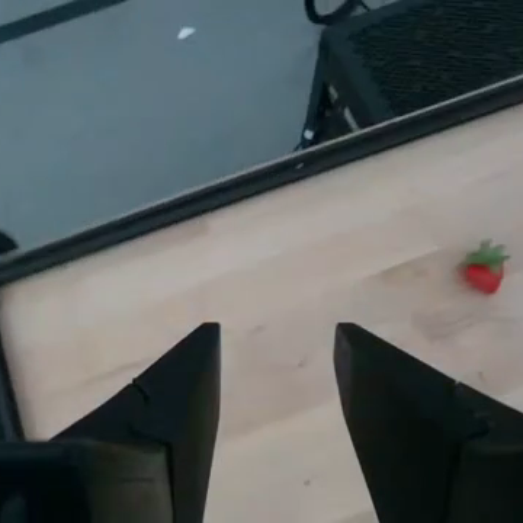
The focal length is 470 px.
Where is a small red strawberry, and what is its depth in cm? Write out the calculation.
Position in the image: (484, 263)
Edge pixels: (475, 288), (492, 246)
Size in the image = √((492 - 475)² + (288 - 246)²) = 45 px
Physical size ≈ 4.1 cm
Distance = focal length · physical size / size in the image = 470 · 4.1 / 45 = 42.8 cm
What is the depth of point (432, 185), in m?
0.469
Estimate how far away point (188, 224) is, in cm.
46.8
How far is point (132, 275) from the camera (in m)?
0.458
